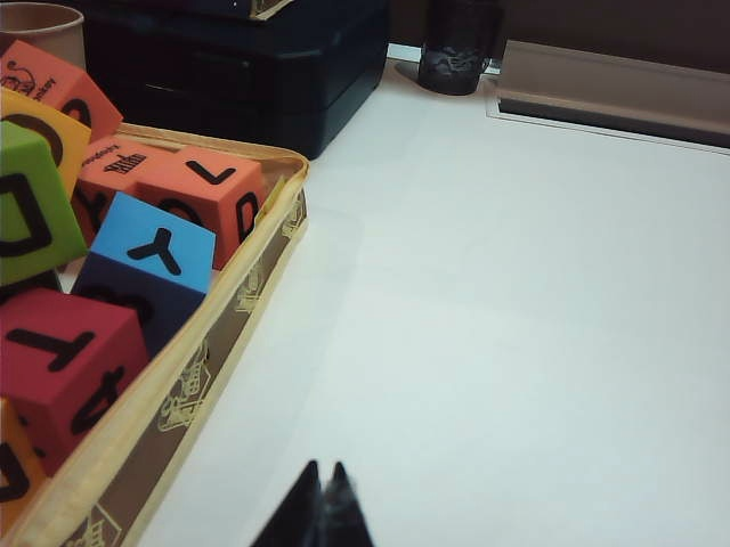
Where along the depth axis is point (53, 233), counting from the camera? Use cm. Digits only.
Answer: 20.9
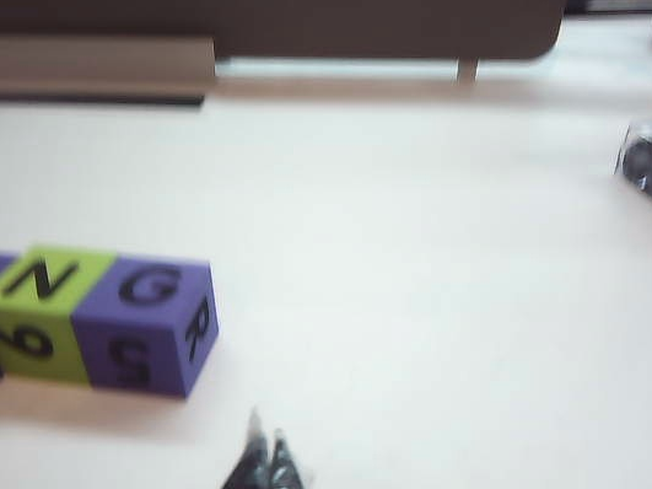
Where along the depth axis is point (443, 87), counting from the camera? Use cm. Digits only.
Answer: 68.3
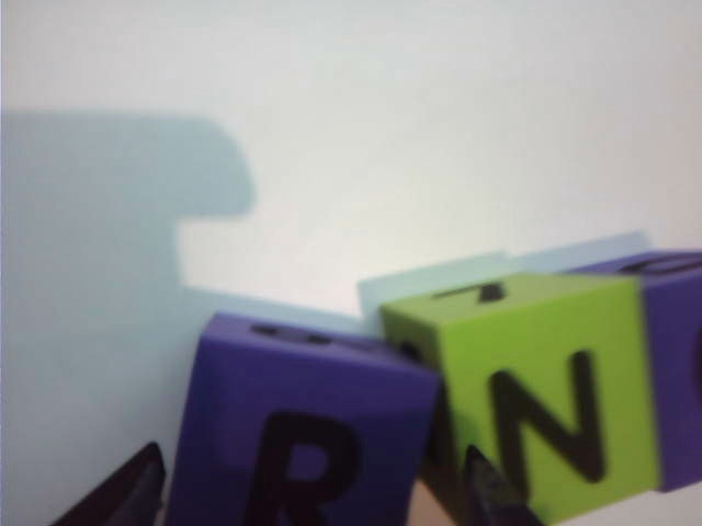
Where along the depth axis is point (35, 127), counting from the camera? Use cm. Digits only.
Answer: 12.9
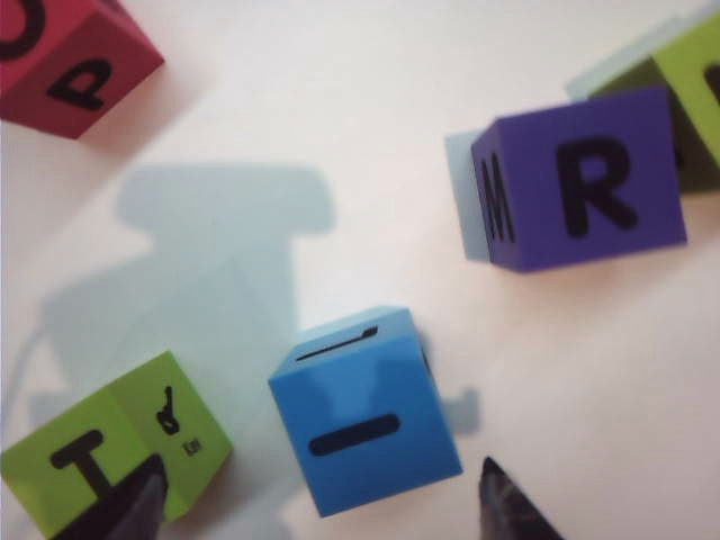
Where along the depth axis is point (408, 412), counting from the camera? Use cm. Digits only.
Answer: 16.4
